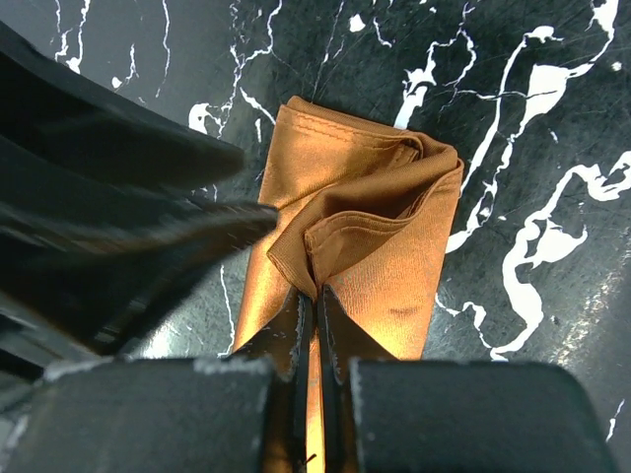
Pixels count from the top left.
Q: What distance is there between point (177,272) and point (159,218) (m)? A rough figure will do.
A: 0.03 m
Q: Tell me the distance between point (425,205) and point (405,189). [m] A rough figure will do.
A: 0.01 m
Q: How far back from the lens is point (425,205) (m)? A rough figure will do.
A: 0.14 m
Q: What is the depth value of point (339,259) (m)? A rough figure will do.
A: 0.14 m
